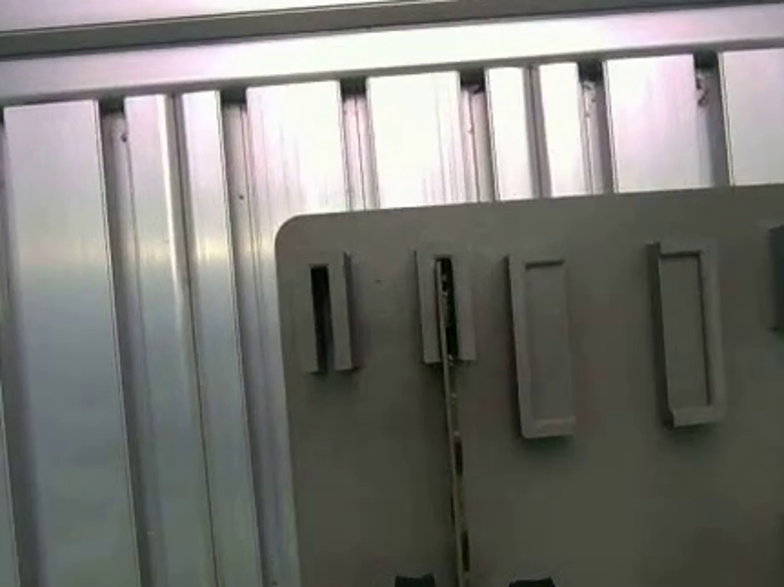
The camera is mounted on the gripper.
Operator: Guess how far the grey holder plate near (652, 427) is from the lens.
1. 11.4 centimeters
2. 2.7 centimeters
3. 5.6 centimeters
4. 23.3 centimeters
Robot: 4
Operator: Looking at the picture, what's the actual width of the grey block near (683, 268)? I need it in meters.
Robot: 0.020 meters.
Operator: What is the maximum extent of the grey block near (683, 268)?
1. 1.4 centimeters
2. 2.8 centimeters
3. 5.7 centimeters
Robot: 3
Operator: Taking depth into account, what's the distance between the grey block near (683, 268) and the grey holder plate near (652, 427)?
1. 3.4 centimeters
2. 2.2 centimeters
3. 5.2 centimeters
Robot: 3
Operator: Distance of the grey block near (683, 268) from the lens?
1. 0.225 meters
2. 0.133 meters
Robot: 1
